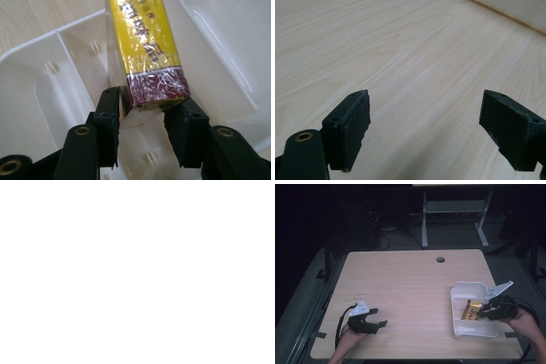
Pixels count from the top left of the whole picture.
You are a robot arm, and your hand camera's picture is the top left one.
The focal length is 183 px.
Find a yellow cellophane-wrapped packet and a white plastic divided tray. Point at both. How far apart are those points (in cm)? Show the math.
Yellow cellophane-wrapped packet: pixel (143, 46), depth ≈ 7.2 cm
White plastic divided tray: pixel (10, 109), depth ≈ 15.0 cm
Gap in the image plane ≈ 10.8 cm
Depth gap = 15.0 - 7.2 = 7.8 cm
Distance = sqrt(gap in the image plane^2 + depth gap^2) = sqrt(10.8^2 + 7.8^2) = 13.3 cm
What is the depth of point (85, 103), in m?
0.19
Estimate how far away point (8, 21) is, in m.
0.22
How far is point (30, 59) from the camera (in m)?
0.17
